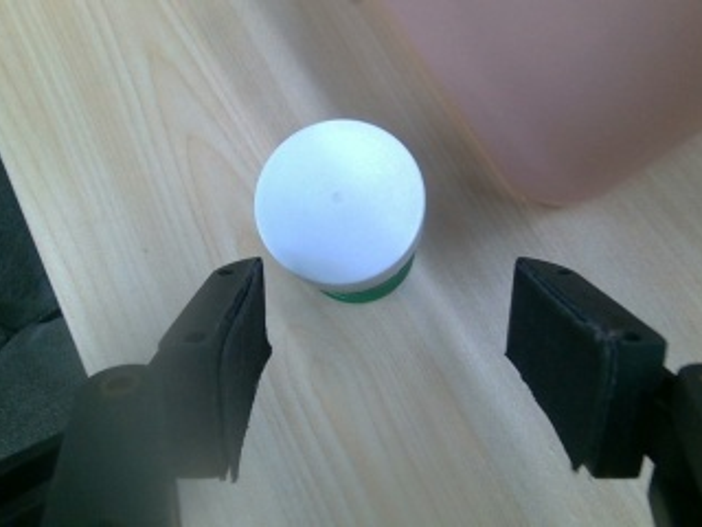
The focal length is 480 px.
The jar near <341, 209> sits 108 mm from the camera.
The distance from the camera to the spot at pixel <531, 240> comes out to 160 mm.
Measured from the camera, the spot at pixel <137, 227> is 173 mm away.
Between the spot at pixel <137, 227> and the jar near <341, 209>, the distance is 99 mm.
Relative to the camera, the spot at pixel <411, 236> sits at a depth of 107 mm.
The spot at pixel <167, 88> is at a depth of 181 mm.
The spot at pixel <481, 214> appears at a camera distance of 163 mm.
Between the spot at pixel <55, 420> and the spot at pixel <174, 352>, the one lying at greater depth is the spot at pixel <55, 420>.
